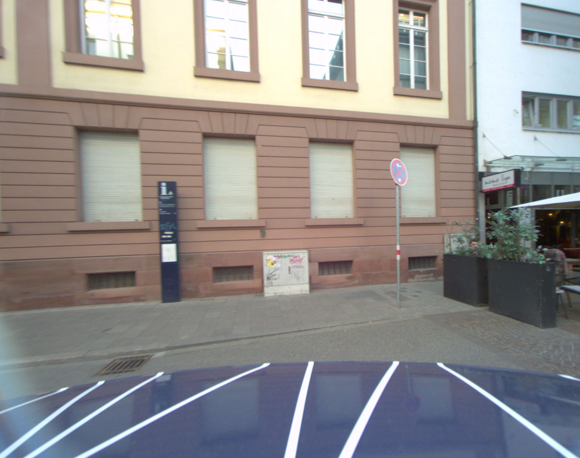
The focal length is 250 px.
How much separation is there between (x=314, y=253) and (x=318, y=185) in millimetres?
1897

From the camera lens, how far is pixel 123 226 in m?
6.41

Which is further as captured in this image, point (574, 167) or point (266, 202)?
point (574, 167)

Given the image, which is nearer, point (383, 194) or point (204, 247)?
point (204, 247)

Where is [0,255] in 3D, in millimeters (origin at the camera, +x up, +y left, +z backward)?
(-569, 6116, -5912)

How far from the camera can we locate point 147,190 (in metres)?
6.23

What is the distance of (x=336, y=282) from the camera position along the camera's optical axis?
21.9 feet

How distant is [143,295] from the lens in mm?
6137

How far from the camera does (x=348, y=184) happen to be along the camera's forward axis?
7.04 meters

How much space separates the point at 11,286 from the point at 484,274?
9705 mm

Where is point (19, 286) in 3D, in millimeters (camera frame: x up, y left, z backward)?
(-1227, 5722, -5860)

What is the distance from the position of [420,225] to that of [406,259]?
1.10 meters

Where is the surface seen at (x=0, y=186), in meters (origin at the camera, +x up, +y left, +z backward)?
(0.89, 6.06, -5.92)

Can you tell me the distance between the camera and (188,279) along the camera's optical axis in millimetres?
6259

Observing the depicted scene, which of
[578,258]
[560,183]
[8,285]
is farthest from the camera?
[578,258]

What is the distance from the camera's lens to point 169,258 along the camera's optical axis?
600 centimetres

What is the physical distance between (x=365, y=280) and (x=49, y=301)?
7384 mm

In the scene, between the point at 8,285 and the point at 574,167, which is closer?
the point at 8,285

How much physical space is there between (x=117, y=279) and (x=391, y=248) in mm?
6990

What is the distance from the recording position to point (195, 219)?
6344mm

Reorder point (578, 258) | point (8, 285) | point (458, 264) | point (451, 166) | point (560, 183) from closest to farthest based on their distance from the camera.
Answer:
point (458, 264) → point (8, 285) → point (451, 166) → point (560, 183) → point (578, 258)

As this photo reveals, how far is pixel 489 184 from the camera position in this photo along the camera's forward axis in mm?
7020

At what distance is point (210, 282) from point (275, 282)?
1616mm
